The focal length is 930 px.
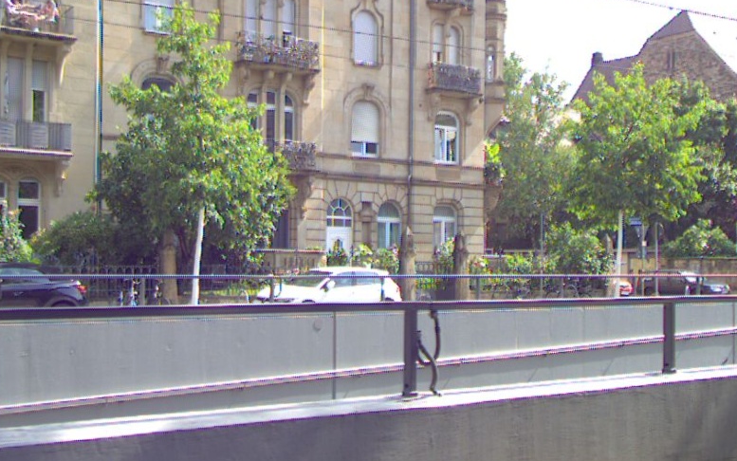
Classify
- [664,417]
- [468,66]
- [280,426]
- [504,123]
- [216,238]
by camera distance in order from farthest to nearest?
[504,123]
[468,66]
[216,238]
[280,426]
[664,417]

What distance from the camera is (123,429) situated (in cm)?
1178

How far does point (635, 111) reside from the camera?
32.9 metres

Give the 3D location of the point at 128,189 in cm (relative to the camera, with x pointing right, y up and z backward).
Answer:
(-693, 115, -2647)

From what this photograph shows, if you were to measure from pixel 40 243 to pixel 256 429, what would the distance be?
1429 cm

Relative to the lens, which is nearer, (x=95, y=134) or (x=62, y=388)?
(x=62, y=388)

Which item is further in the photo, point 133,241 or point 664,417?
point 133,241

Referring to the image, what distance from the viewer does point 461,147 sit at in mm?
41027

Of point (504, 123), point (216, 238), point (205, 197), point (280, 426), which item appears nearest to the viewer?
point (280, 426)

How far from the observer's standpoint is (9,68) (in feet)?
97.1

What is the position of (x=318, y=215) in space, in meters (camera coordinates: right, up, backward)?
(-2.01, 0.53, -36.58)

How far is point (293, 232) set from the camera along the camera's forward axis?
35.7m

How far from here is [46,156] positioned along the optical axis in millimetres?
30041

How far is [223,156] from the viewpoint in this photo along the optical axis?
22.4 meters

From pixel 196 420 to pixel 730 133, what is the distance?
50.7m

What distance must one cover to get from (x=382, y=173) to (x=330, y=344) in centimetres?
2516

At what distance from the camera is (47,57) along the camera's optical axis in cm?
3016

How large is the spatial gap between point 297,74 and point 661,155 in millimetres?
13512

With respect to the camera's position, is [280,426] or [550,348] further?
[550,348]

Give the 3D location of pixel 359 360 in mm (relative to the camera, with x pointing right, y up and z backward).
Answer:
(-139, -1902, -14080)

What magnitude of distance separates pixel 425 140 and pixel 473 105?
3.31 m

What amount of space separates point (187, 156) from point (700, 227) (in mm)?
35566

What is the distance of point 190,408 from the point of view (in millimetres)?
12305
